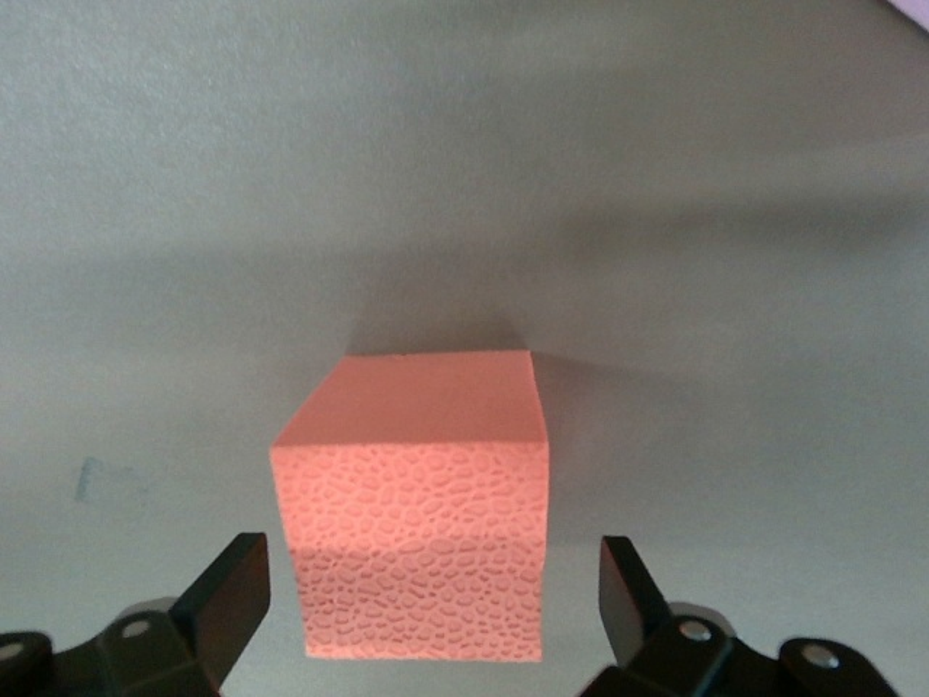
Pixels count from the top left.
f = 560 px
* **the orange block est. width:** 5.7 cm
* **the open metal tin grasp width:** Not in this picture
